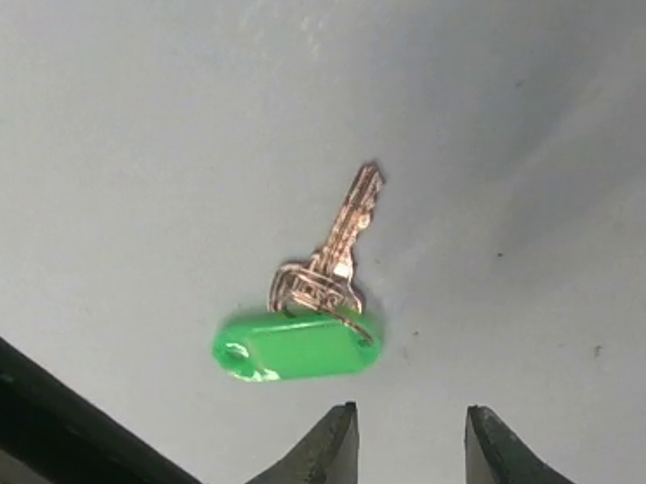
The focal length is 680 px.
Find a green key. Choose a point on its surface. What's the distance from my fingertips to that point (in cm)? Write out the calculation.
Where the fingertips would meet: at (410, 414), depth ≈ 14.9 cm
Green key: at (266, 346), depth ≈ 19.5 cm
Ahead = object depth - fingertip depth = 19.5 - 14.9 = 4.6 cm
Right of the fingertips ≈ -4.2 cm
Down from the fingertips ≈ -1.4 cm
Distance = √(ahead² + right² + down²) = √(4.6² + (-4.2)² + (-1.4)²) = 6.4 cm
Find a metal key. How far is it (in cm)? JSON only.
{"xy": [316, 285], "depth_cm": 18.6}
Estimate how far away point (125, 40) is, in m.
0.155
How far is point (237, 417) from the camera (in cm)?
22.2
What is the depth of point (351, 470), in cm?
13.4
